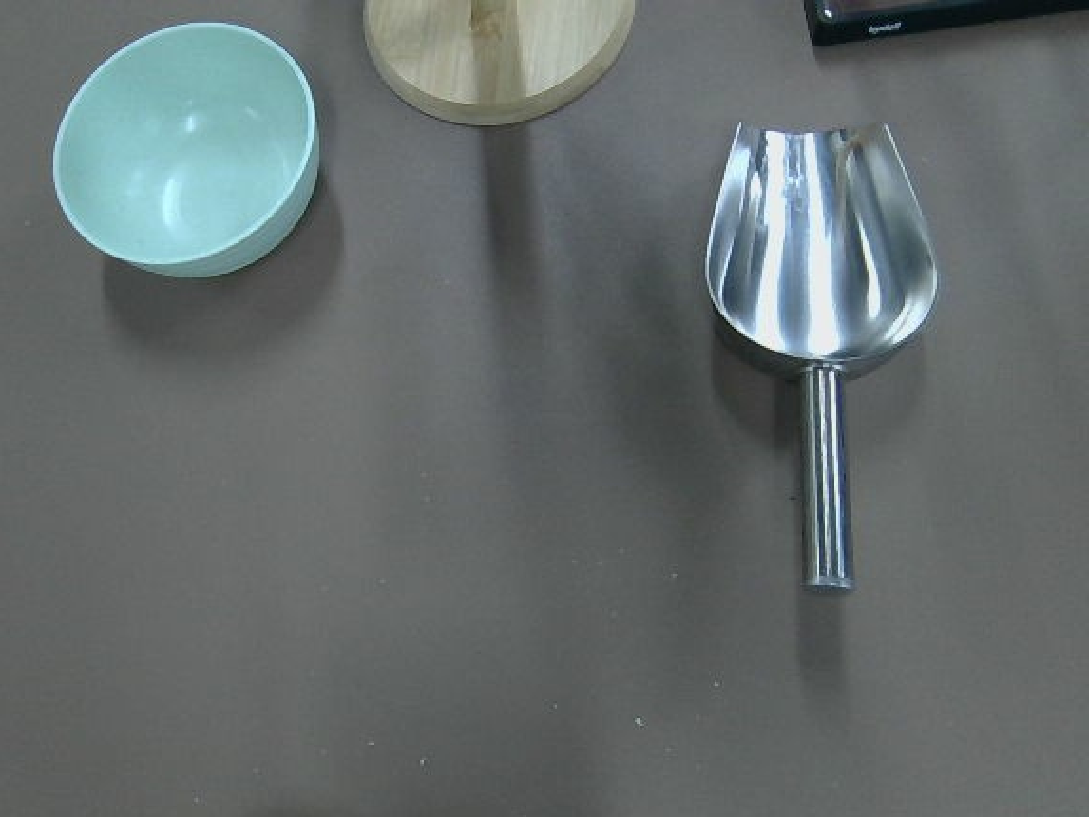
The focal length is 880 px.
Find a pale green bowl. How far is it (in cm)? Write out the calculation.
Location: (187, 152)
Opposite edges: (54, 151), (320, 151)
Span in the image = 320 - 54 = 266 px
True span ≈ 13.6 cm
Depth = focal length · true span / span in the image = 880 · 13.6 / 266 = 45.0 cm
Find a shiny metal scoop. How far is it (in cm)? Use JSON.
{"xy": [818, 247], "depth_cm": 40.1}
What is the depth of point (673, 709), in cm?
38.1
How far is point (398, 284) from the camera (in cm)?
45.2
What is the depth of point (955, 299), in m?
0.408
